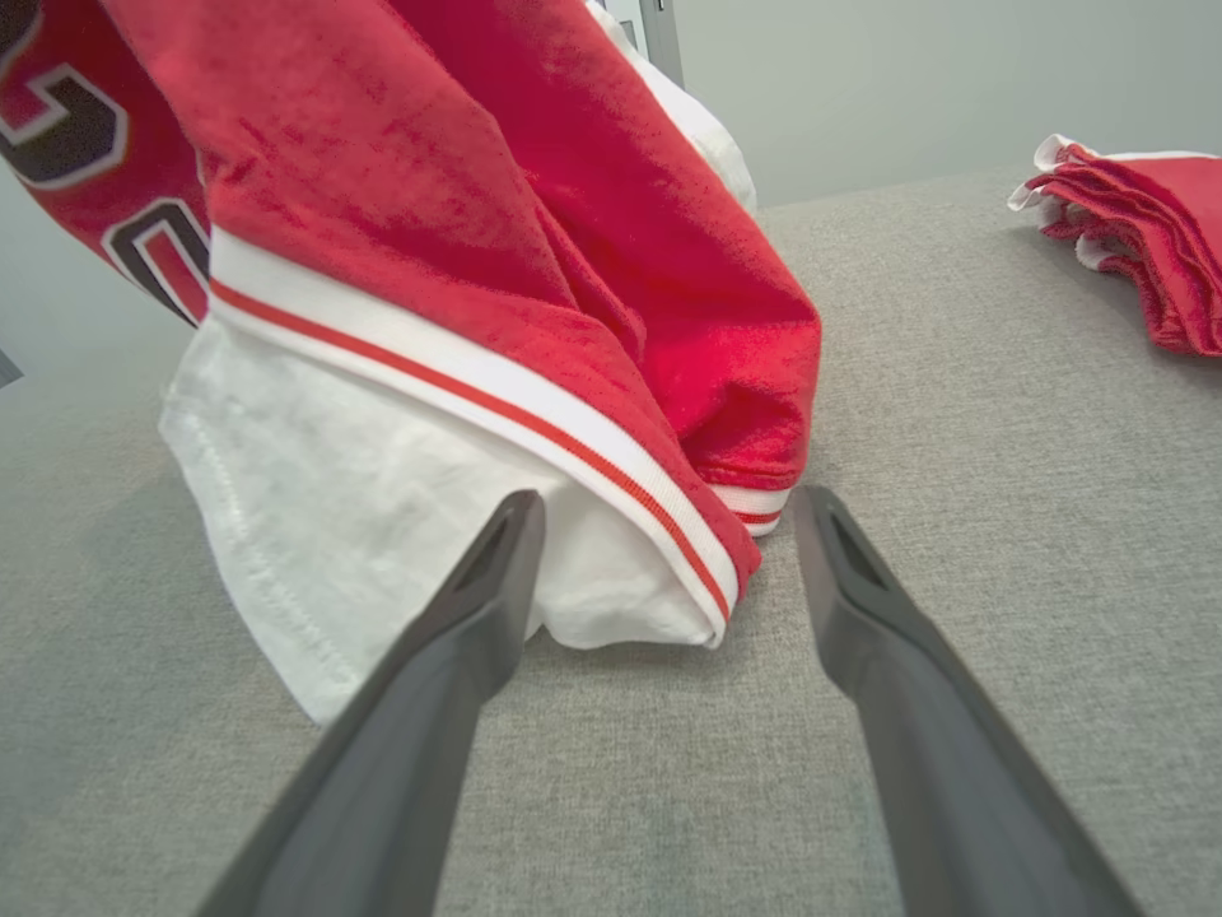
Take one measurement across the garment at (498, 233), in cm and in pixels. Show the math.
True size ≈ 14.6 cm
Edge pixels: (166, 412), (683, 135)
Size in pixels = √((683 − 166)² + (412 − 135)²) = 587 px
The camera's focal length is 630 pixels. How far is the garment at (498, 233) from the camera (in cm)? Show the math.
Distance = focal length × true size ÷ size in pixels = 630 × 14.6 ÷ 587 = 15.7 cm
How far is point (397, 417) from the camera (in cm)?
14.6
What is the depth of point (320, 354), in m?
0.138
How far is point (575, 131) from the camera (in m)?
0.149
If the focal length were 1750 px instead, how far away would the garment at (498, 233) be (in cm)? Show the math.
Distance = focal length × true size ÷ size in pixels = 1750 × 14.6 ÷ 587 = 43.5 cm
